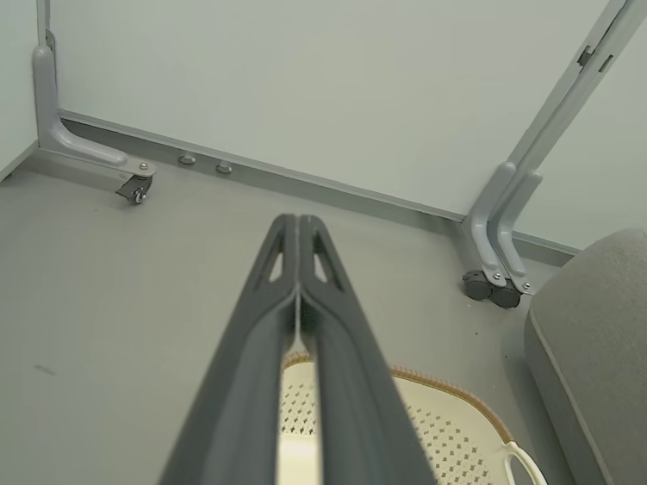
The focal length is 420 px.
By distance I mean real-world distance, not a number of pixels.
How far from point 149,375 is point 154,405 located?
0.042 m

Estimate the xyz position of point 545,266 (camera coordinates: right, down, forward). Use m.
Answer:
(0.547, 0.057, 1.095)

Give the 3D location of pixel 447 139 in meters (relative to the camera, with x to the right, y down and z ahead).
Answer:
(0.255, -0.215, 0.880)

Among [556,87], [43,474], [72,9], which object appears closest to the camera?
[43,474]

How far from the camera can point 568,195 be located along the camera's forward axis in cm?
98.5

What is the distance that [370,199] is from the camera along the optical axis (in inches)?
40.65

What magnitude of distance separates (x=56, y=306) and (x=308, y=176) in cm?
54.3

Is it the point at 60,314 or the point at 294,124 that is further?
the point at 294,124

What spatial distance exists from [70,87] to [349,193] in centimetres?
61.1

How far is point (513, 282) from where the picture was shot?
91.1cm

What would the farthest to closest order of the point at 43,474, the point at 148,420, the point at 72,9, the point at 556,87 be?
the point at 556,87 > the point at 72,9 > the point at 148,420 > the point at 43,474

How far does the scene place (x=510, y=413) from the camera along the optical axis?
0.723m

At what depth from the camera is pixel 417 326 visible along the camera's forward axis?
79.5cm

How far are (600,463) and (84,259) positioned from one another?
0.772 metres

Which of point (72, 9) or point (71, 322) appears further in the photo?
point (72, 9)

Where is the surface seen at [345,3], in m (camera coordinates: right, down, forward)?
(0.039, -0.412, 0.695)

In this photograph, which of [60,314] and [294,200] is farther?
[294,200]

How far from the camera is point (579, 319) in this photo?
65.0cm

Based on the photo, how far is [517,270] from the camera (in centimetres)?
93.1

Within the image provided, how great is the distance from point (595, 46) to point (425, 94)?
314 mm

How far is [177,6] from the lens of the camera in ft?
2.212

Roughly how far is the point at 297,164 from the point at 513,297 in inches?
20.51

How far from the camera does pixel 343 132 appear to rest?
2.800 ft
